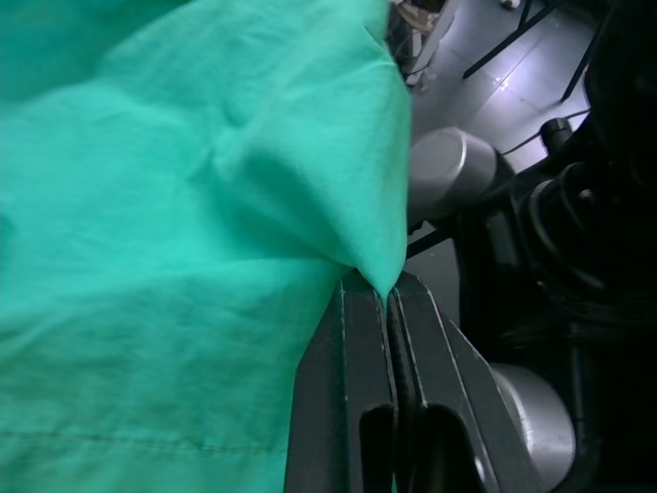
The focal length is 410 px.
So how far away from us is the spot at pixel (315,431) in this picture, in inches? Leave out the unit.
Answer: 2.3
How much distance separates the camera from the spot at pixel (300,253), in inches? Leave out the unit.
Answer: 3.8
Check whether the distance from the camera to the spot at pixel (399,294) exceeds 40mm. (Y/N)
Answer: Y
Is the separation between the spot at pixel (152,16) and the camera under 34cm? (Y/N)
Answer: Y
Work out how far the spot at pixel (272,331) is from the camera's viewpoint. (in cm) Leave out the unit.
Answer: 9.0
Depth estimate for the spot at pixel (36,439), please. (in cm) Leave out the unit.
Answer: 7.6
